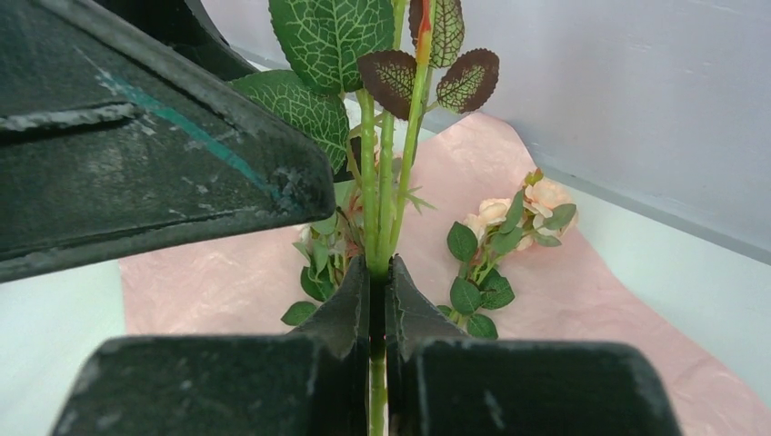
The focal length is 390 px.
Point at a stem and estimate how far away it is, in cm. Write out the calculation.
Position in the image: (365, 99)
Edges: (364, 90), (373, 264)
Size in pixels = √((373 − 364)² + (264 − 90)²) = 174 px
Physical size ≈ 5.4 cm
Depth = focal length × physical size / size in pixels = 390 × 5.4 / 174 = 12.1 cm
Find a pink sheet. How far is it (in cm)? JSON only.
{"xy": [215, 286], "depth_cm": 45.5}
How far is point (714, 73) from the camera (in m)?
0.371
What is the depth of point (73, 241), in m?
0.071
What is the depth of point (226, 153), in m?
0.071
